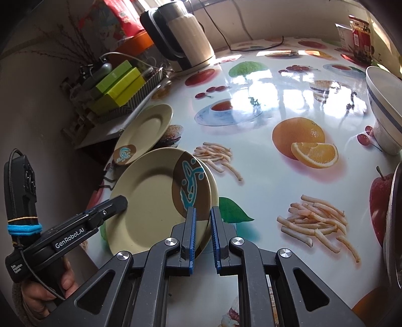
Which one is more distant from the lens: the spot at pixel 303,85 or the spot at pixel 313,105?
The spot at pixel 303,85
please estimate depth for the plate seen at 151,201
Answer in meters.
Approx. 0.168 meters
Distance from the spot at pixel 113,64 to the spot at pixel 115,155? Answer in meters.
Approx. 0.446 meters
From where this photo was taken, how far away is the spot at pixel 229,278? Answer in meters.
Approx. 0.106 meters
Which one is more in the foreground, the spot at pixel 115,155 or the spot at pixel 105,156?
The spot at pixel 115,155
